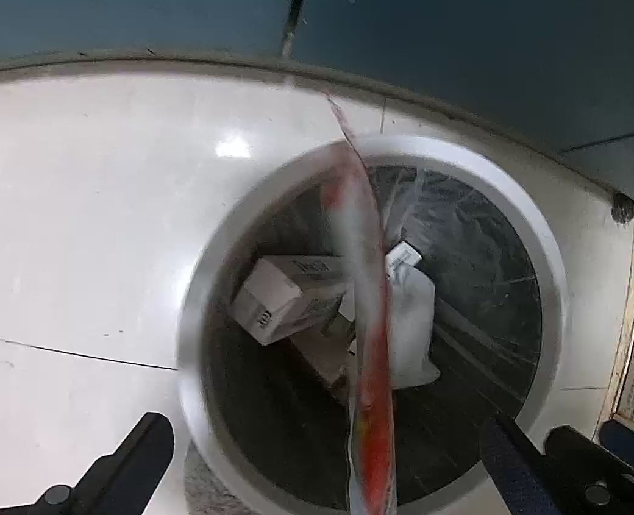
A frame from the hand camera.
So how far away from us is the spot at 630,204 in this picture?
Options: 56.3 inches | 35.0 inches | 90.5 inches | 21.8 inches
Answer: 21.8 inches
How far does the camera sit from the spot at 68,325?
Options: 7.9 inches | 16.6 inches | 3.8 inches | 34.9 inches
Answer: 16.6 inches
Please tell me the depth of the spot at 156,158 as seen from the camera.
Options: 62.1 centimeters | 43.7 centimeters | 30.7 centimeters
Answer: 43.7 centimeters
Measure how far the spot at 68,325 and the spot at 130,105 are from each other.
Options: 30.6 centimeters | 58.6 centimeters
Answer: 30.6 centimeters
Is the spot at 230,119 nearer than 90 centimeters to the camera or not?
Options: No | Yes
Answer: Yes
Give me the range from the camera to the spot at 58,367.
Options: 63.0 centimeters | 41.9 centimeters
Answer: 41.9 centimeters
